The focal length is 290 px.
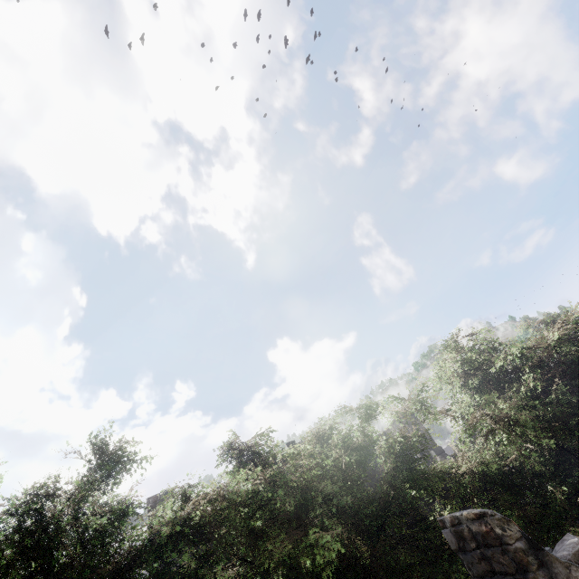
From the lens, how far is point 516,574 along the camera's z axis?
14.6ft

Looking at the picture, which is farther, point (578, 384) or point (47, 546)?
point (578, 384)

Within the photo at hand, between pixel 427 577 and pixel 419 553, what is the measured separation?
2.04 metres

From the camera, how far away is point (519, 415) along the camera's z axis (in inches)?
380

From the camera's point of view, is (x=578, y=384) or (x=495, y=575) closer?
(x=495, y=575)

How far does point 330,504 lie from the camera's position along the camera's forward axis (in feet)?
23.0

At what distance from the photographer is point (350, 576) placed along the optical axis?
7.34m

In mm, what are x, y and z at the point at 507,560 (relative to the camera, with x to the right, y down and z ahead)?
(3429, 4270, 4562)

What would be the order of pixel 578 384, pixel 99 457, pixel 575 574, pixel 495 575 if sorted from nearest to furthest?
pixel 575 574
pixel 495 575
pixel 99 457
pixel 578 384

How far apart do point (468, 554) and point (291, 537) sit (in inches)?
140

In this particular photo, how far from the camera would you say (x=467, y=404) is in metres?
14.4

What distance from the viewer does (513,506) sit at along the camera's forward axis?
422 inches

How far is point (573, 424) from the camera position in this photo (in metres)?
10.5

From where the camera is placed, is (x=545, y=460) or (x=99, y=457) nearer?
(x=99, y=457)

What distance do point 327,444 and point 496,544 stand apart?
28.4 feet

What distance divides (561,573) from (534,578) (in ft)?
1.32

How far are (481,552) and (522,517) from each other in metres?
7.77

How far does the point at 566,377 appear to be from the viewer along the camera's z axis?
1041 cm

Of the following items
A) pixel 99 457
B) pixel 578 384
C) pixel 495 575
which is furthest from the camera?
pixel 578 384

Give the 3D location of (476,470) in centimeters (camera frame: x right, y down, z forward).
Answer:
(796, 772, 1233)

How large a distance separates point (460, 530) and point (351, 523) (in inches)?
90.0

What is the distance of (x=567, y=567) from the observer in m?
4.26

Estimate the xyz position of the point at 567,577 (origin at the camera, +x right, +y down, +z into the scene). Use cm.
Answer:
(405, 420, 421)
